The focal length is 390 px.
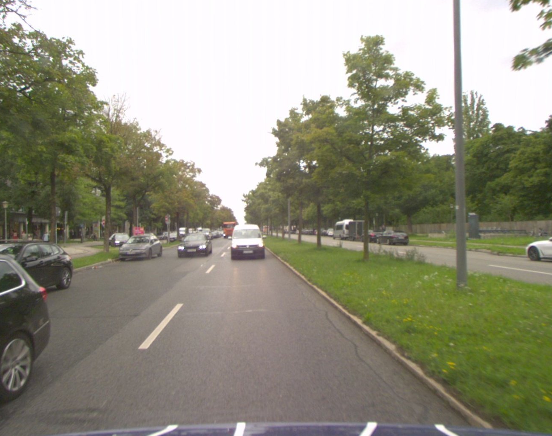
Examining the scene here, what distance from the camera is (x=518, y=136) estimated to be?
59835mm

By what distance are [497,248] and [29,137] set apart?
26.7m

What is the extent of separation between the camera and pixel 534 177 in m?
50.5

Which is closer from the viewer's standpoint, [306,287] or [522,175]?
[306,287]

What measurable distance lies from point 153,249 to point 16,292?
18.8 meters

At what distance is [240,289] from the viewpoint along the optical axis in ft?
34.6

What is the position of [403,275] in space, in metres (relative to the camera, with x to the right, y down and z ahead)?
(3.33, 1.55, 10.68)

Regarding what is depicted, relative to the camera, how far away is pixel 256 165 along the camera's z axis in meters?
30.7

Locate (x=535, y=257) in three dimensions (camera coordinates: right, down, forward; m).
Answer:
(12.13, 1.92, 19.57)

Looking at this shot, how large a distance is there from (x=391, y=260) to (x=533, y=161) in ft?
151

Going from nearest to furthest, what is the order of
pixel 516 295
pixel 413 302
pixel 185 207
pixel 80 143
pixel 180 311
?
pixel 413 302, pixel 180 311, pixel 516 295, pixel 80 143, pixel 185 207

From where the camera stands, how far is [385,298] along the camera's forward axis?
7.78 m

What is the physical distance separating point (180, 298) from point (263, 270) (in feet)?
19.4

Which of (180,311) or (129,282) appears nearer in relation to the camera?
(180,311)

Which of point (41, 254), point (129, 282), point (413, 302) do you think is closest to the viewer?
point (413, 302)

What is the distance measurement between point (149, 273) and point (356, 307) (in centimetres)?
1055

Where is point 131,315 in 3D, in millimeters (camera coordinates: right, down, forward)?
(-2983, 1982, 7576)

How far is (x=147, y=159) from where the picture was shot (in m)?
23.3

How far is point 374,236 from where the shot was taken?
142 feet

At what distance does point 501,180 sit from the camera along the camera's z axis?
58.2m

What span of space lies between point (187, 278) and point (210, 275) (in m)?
0.99

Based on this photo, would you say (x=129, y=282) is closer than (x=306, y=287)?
No

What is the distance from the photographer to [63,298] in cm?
990
